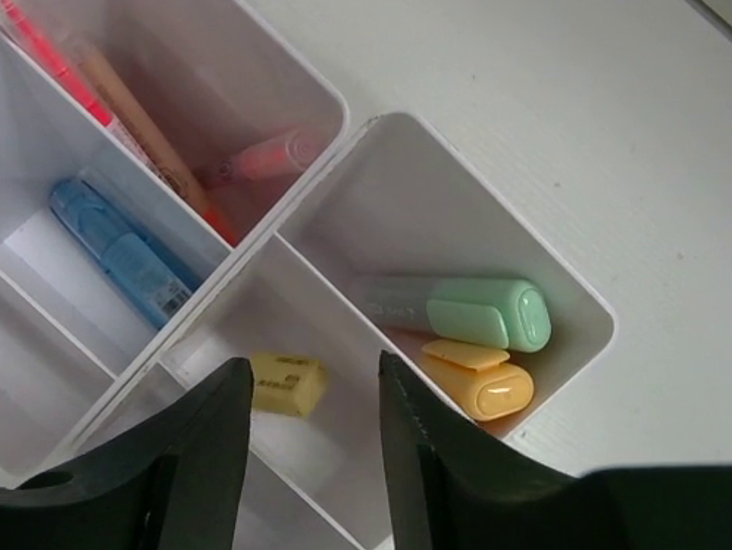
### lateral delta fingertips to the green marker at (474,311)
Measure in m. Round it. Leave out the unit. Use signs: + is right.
0.05

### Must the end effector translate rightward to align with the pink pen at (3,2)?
no

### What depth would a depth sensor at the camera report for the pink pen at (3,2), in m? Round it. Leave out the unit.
0.16

